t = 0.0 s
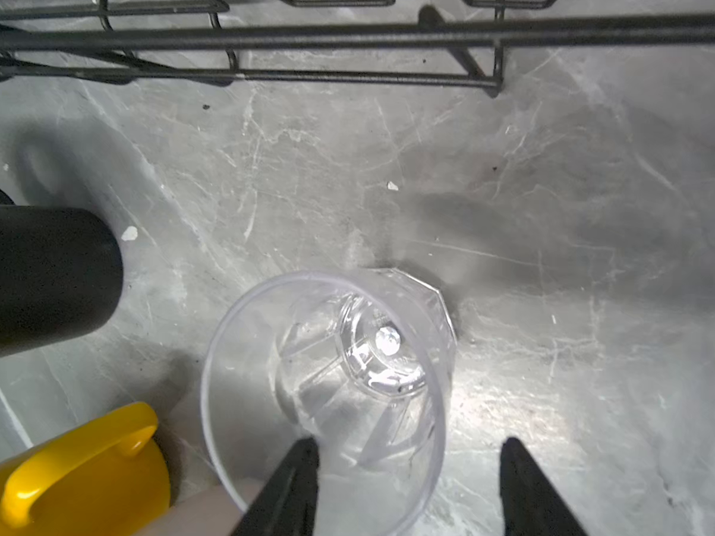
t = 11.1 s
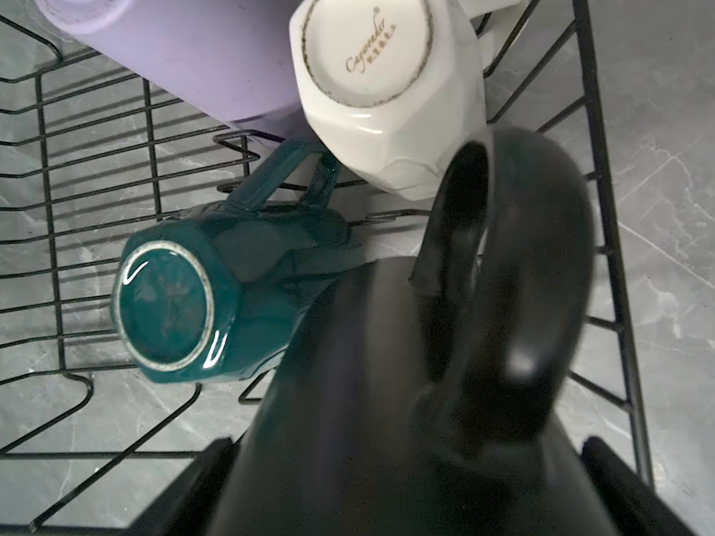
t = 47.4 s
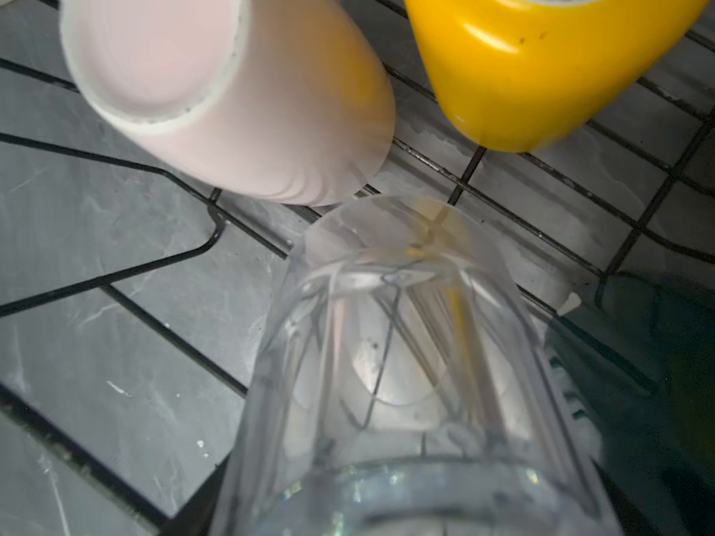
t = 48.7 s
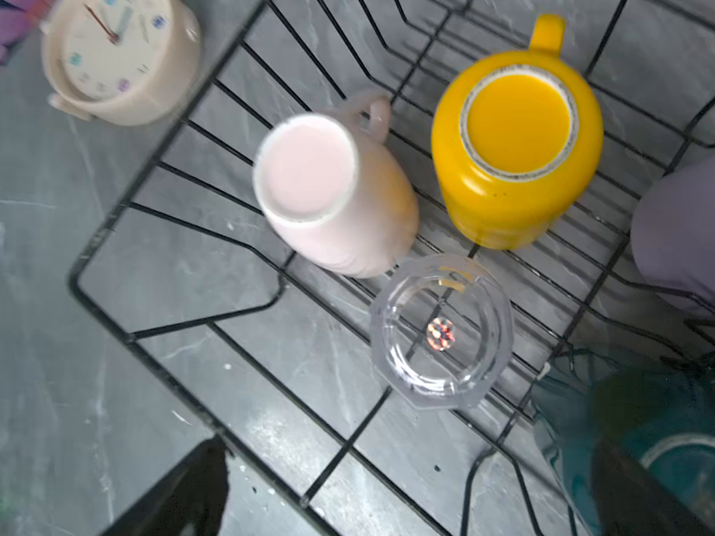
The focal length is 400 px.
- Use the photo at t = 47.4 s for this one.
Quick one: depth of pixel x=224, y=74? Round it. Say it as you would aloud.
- ten centimetres
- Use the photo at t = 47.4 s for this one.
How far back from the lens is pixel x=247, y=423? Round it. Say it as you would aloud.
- nine centimetres
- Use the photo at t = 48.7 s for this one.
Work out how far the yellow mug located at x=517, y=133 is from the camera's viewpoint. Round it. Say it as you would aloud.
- seventeen centimetres
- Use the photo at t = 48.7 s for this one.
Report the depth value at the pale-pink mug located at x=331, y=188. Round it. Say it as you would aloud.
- eighteen centimetres
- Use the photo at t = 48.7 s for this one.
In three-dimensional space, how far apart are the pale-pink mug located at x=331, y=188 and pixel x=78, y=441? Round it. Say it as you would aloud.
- thirty-two centimetres
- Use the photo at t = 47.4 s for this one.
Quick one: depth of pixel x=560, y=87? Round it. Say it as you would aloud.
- nine centimetres
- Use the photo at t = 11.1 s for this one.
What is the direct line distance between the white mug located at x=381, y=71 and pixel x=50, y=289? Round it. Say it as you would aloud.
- thirty-eight centimetres
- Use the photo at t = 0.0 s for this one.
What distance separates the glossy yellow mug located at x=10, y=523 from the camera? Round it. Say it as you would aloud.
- twenty centimetres
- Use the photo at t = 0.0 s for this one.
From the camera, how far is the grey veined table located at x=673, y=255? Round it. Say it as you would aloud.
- sixteen centimetres
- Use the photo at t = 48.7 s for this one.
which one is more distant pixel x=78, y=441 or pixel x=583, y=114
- pixel x=78, y=441
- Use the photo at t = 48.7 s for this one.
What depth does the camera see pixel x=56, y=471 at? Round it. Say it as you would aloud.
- thirty-six centimetres
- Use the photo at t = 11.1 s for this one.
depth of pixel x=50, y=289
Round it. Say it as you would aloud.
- thirty-nine centimetres
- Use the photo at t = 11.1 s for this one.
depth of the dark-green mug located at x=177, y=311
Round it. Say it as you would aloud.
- sixteen centimetres
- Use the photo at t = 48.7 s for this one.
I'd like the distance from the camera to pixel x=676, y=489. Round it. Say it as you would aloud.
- thirteen centimetres
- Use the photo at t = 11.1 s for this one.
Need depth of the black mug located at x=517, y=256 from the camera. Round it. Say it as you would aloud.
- five centimetres
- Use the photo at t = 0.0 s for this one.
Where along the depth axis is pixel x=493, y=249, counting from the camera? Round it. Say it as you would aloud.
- nineteen centimetres
